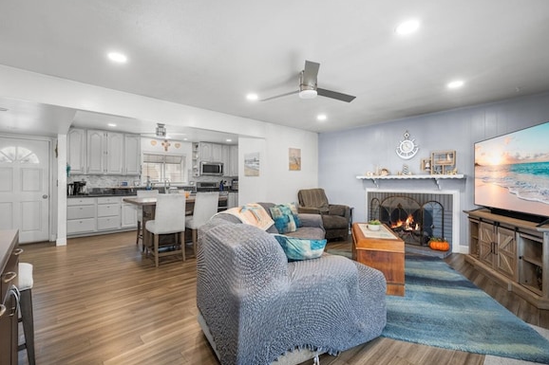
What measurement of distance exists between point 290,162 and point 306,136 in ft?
2.86

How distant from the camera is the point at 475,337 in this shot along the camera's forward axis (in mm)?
1946

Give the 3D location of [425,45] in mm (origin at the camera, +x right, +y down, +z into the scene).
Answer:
(1384, -1252, 2275)

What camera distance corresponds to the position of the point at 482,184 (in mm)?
3637

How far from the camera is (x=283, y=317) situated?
4.75 feet

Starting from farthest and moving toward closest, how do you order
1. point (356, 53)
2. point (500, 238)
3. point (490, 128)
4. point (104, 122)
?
point (104, 122), point (490, 128), point (500, 238), point (356, 53)

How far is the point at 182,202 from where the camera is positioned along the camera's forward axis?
12.1 ft

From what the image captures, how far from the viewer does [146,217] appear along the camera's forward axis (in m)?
4.18

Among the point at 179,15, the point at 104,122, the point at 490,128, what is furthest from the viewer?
the point at 104,122

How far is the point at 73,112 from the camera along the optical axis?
3.31 m

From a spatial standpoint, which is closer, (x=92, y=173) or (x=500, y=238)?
(x=500, y=238)

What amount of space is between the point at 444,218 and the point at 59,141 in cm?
720

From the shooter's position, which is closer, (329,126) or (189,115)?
(189,115)

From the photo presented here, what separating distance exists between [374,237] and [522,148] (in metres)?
2.05

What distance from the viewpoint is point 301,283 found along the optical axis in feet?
4.94

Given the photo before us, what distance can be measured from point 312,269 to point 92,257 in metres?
3.94

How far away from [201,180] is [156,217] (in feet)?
13.1

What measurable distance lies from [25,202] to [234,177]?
4.91m

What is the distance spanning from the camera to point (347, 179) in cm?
582

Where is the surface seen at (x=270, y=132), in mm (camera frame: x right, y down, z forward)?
(-98, -1100, 5384)

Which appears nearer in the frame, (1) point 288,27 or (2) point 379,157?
(1) point 288,27

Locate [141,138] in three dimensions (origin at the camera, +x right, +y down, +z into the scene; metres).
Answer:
(-3.49, -1.15, 6.46)

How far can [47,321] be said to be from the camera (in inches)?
83.6
